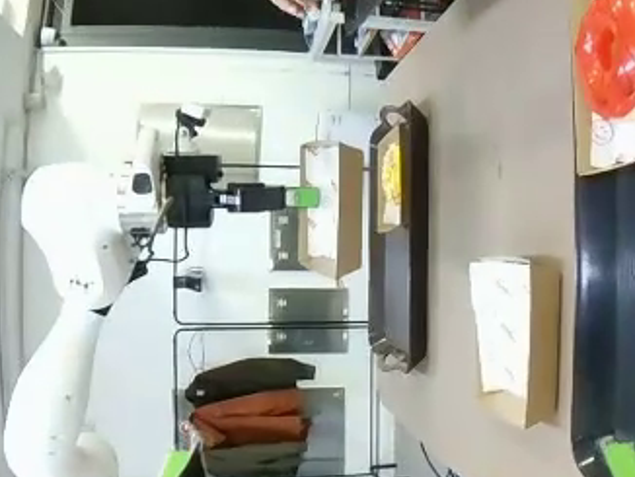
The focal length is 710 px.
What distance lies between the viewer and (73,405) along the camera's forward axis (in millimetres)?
903

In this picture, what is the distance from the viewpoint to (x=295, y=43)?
458.6 cm

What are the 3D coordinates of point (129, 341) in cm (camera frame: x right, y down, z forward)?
(-122.8, 65.9, 444.7)

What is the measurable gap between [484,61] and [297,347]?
12.664 ft

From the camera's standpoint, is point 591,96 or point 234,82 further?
point 234,82

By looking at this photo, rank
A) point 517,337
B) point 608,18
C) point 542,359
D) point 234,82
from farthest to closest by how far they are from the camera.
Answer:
point 234,82, point 517,337, point 542,359, point 608,18

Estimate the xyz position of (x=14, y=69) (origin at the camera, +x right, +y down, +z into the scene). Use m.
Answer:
(-1.938, -1.078, 4.136)

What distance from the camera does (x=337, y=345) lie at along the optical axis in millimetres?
4504

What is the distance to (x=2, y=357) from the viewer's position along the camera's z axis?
13.192 feet

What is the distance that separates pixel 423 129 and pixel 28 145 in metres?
4.073

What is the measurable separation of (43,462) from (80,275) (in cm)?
28.8

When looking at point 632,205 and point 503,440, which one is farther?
point 503,440

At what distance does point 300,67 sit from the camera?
178.74 inches

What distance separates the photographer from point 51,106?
446.0 centimetres

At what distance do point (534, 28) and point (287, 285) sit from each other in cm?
393.9

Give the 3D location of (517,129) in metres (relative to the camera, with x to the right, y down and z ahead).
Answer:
(0.192, -0.107, 0.658)

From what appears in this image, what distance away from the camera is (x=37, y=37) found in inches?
174.23

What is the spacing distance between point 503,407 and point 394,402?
1.689 ft

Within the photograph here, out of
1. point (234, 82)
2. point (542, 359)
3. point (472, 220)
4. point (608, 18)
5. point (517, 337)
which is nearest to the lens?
point (608, 18)

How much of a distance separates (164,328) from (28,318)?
3.022 feet

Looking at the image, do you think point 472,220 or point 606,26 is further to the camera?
point 472,220

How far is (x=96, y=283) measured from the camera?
825 millimetres

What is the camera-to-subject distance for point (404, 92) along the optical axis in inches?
43.61
